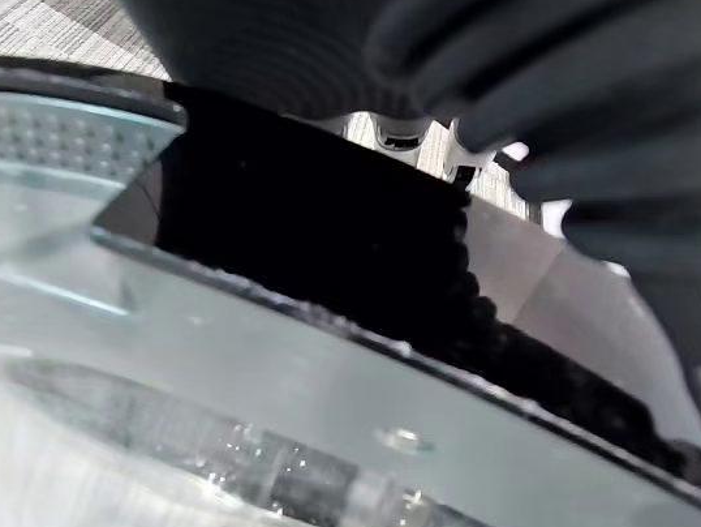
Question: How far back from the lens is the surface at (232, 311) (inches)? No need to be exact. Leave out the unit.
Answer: 3

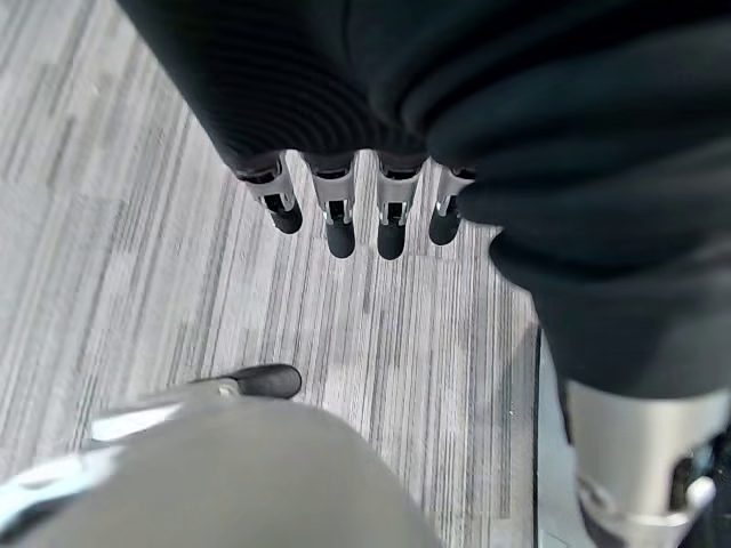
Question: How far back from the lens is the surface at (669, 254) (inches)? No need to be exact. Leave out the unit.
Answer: 2

